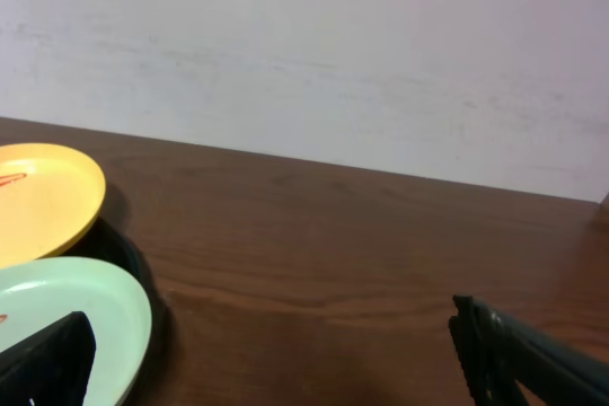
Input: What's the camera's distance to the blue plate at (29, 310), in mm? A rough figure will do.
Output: 273 mm.
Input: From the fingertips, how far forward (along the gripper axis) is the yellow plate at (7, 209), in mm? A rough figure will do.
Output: 252 mm.
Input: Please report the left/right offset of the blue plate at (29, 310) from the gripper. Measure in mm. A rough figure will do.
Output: Left by 176 mm.
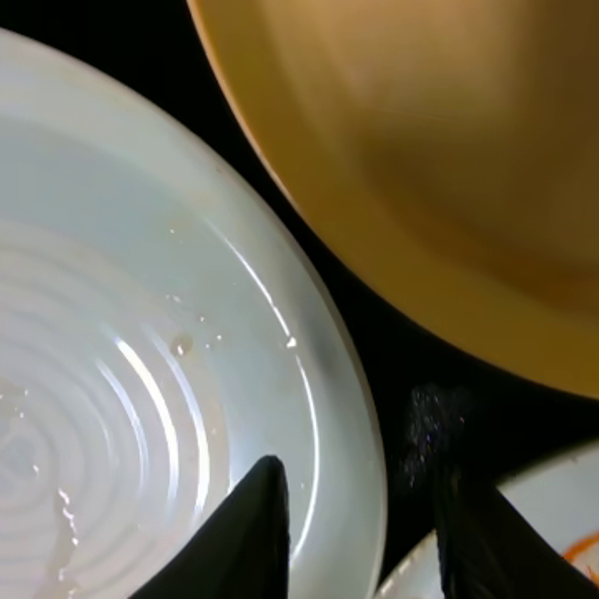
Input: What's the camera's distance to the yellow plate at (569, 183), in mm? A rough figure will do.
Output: 107 mm.
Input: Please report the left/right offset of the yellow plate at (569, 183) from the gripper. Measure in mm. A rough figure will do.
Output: Right by 44 mm.
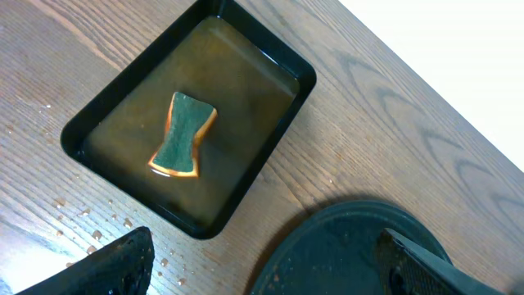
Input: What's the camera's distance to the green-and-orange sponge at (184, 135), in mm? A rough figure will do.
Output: 301 mm.
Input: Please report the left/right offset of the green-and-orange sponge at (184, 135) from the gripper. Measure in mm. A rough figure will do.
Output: Left by 90 mm.
